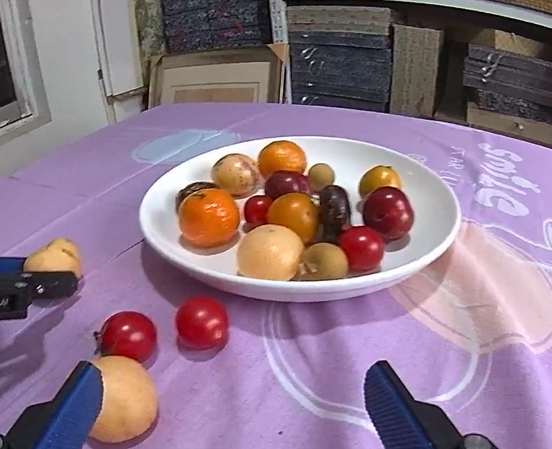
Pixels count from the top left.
Give me the range from the camera to the spot at (x=459, y=99). (in cm)

127.1 centimeters.

Find the distance between the spot at (x=104, y=198) and the camera. (in cm)

40.0 centimeters.

Camera-to-spot at (x=328, y=168) range (cm)?

35.2 centimeters.

